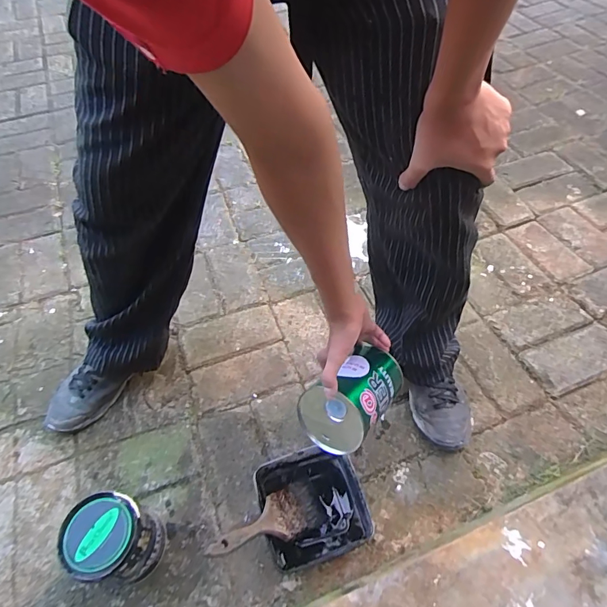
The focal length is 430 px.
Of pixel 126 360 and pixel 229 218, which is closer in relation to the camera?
pixel 126 360

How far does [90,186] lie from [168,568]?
1.865ft

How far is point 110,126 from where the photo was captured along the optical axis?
1.508ft

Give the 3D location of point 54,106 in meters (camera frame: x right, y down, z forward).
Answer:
(-0.880, -0.699, 1.514)

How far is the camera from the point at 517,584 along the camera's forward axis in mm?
504

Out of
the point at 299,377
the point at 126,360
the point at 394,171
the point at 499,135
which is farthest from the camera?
the point at 299,377

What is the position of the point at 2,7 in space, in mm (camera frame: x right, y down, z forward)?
(-1417, -1396, 2015)

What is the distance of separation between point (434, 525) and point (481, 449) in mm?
161

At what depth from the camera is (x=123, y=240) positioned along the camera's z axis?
0.57 meters

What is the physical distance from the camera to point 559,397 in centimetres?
80.9

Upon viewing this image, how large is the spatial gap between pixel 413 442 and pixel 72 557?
545 millimetres

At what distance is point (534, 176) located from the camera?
4.028 feet

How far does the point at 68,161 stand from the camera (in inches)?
52.01

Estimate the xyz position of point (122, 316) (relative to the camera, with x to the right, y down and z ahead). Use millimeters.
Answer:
(-299, 21, 708)

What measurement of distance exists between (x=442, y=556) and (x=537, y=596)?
0.353 ft

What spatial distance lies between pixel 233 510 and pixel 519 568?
0.42m

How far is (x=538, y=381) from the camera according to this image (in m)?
0.83

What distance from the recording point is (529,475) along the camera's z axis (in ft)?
2.37

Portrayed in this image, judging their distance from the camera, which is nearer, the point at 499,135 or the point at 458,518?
the point at 499,135

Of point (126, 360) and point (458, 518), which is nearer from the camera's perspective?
point (458, 518)

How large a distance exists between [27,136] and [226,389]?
3.858 ft

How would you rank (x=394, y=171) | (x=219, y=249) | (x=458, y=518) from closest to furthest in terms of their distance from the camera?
(x=394, y=171) < (x=458, y=518) < (x=219, y=249)

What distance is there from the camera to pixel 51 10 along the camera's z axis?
199.9cm
